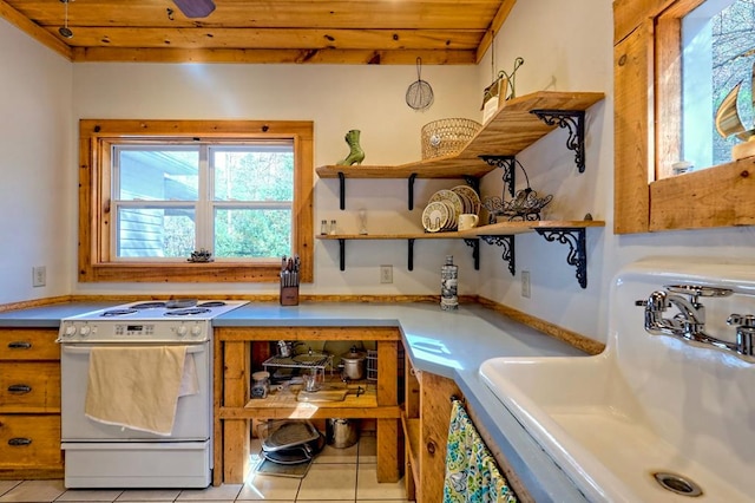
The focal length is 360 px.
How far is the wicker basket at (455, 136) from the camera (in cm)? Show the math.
Edges: (420, 138), (482, 127)
Actual span ≈ 36.5 cm
Span in the image = √((482 - 420)² + (138 - 127)²) = 63 px
Distance = focal length × actual span / span in the image = 360 × 36.5 / 63 = 208.6 cm
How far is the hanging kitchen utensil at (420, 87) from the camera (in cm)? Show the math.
Edges: (421, 57), (406, 103)
Actual span ≈ 32.5 cm
Span in the image = √((421 - 406)² + (103 - 57)²) = 48 px
Distance = focal length × actual span / span in the image = 360 × 32.5 / 48 = 243.8 cm
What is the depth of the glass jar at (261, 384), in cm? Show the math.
Edges: (261, 370), (259, 398)
Actual span ≈ 15.5 cm
Span in the image = √((261 - 259)² + (398 - 370)²) = 28 px
Distance = focal length × actual span / span in the image = 360 × 15.5 / 28 = 199.3 cm
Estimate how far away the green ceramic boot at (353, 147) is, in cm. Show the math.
Edges: (358, 129), (348, 166)
Actual span ≈ 23.5 cm
Span in the image = √((358 - 348)² + (166 - 129)²) = 38 px
Distance = focal length × actual span / span in the image = 360 × 23.5 / 38 = 222.6 cm
